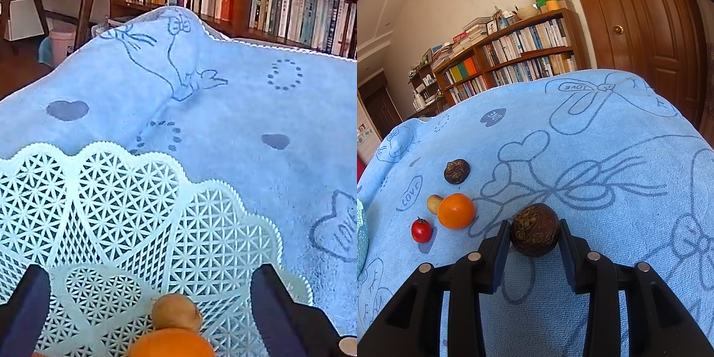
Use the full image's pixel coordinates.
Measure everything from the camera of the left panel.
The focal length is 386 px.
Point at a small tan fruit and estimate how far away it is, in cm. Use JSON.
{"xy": [177, 312], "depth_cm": 19.7}
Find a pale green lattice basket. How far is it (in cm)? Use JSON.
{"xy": [39, 216], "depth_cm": 24.2}
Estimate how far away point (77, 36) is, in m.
2.004
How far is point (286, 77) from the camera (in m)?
0.491
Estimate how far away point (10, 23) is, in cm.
276.1
